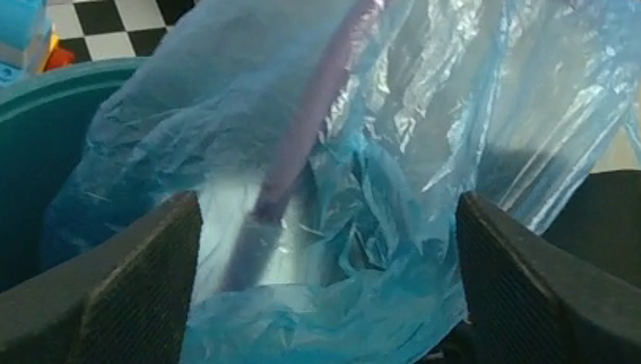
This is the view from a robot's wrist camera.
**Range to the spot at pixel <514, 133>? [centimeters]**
17.1 centimeters.

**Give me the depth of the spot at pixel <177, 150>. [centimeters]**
17.6 centimeters.

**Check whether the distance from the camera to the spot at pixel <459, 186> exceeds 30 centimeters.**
No.

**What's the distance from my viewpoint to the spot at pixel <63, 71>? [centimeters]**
28.0 centimeters.

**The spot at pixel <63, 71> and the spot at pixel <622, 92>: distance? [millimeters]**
214 millimeters.

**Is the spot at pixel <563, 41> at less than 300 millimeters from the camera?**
Yes.

